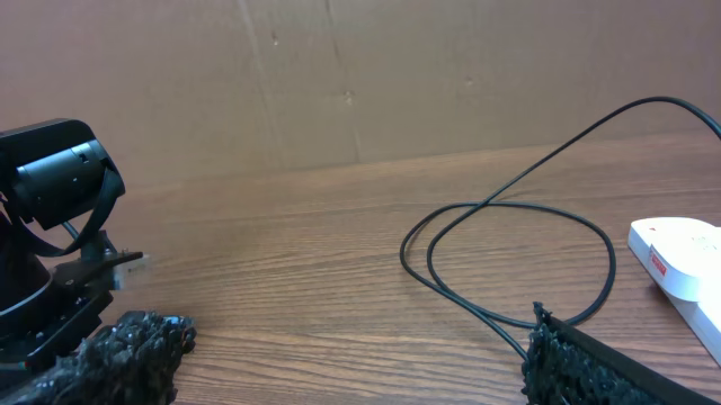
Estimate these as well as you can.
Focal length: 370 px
### What's the lateral misalignment of the white plug block at 674,243 relative to the jaws in inches? A rough figure will do.
right: 10

### How far should the end effector advance along its axis to be level with the white plug block at 674,243 in inches? A rough figure will do. Digits only.
7

